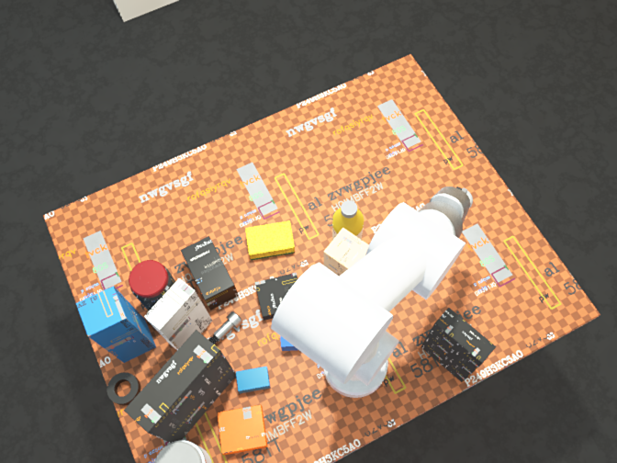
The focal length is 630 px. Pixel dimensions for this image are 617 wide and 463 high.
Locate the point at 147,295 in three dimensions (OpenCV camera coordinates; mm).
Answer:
(-290, 115, 1136)

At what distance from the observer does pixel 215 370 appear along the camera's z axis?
1.079m

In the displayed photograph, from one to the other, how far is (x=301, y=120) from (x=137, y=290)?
1.843 ft

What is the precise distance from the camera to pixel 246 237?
133.9cm

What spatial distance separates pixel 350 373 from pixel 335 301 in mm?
79

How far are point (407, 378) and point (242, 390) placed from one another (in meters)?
0.314

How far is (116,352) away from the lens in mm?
1168

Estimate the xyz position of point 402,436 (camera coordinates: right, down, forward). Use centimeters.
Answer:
(26.0, 56.7, 174.3)

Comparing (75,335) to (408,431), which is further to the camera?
(75,335)

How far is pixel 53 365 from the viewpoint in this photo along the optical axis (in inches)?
72.77

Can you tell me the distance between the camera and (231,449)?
3.742 ft

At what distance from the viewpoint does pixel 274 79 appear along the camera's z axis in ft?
7.356

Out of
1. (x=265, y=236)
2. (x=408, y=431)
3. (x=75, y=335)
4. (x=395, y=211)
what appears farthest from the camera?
(x=75, y=335)

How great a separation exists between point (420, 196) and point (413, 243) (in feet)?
1.856

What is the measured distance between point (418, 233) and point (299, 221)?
1.781 ft

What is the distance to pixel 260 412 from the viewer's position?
116.5 centimetres

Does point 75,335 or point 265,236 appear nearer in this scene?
point 265,236

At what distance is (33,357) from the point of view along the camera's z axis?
1.859 meters

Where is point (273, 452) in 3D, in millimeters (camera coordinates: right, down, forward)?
(-65, 407, 1163)

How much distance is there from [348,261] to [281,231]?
221 millimetres

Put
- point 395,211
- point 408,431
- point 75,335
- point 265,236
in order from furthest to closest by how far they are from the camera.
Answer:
point 75,335 > point 408,431 > point 265,236 > point 395,211

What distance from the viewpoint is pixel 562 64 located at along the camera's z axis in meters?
2.237
